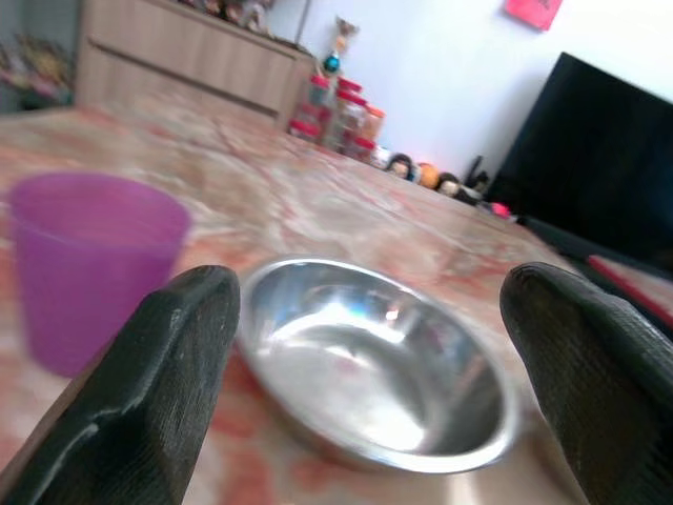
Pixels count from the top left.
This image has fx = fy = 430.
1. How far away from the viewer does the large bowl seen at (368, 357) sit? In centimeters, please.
From where the picture was taken, the large bowl seen at (368, 357) is about 29.9 centimeters away.
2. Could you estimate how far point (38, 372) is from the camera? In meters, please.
The estimated depth of point (38, 372) from the camera is 0.202 meters.
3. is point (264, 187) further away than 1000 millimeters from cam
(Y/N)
N
